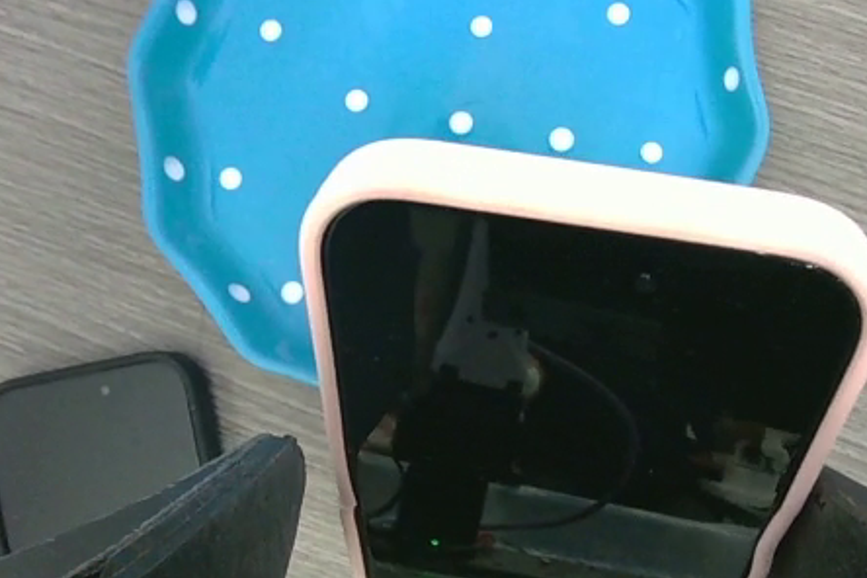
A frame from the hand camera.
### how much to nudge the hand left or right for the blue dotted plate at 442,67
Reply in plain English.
Around 0.027 m to the left.

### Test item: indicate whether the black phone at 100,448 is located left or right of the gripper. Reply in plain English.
Left.

